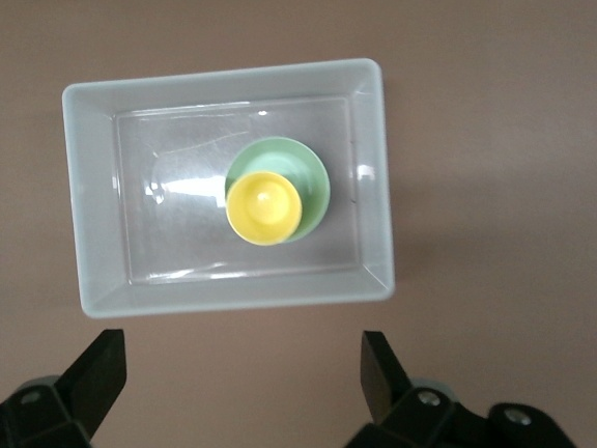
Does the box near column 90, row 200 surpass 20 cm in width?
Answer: Yes.
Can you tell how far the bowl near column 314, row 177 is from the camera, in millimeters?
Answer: 472 mm.
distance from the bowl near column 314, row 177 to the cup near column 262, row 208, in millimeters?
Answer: 91 mm.
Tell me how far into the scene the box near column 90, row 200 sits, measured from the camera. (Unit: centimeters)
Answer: 44.3 cm.
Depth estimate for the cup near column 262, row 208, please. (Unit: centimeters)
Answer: 41.3 cm.
